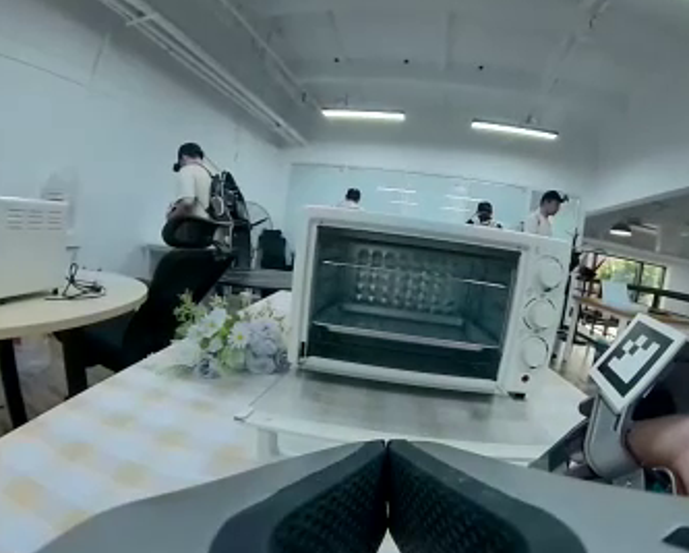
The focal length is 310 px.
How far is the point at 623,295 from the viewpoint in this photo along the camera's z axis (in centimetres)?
226.3

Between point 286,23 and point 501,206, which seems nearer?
point 286,23

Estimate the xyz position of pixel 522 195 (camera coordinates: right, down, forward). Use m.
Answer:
(3.247, -1.536, 5.124)

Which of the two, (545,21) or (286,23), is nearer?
(545,21)

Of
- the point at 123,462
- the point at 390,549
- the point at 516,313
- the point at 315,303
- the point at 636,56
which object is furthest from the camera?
the point at 636,56

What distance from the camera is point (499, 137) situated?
5.106 metres

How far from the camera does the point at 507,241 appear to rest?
0.419 m

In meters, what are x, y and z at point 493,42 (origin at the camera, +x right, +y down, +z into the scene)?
(1.991, -3.357, 3.532)

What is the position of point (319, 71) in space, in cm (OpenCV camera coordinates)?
(-51.9, -365.5, 509.1)

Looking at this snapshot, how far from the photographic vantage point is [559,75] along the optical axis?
3725mm

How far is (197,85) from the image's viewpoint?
3818mm

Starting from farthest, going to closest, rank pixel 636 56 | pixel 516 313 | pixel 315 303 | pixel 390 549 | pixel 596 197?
1. pixel 596 197
2. pixel 636 56
3. pixel 315 303
4. pixel 516 313
5. pixel 390 549

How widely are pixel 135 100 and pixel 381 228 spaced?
3.994 meters

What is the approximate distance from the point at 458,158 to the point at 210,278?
530.3cm

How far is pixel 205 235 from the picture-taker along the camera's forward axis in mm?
1376

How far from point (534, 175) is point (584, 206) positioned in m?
1.153

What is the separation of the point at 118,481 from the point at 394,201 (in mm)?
5854

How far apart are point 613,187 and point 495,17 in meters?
3.472

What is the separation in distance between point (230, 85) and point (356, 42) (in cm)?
202.8

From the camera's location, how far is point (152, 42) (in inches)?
115.73

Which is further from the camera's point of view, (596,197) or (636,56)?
(596,197)

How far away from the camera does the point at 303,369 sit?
529 millimetres

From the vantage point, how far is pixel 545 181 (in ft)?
16.309
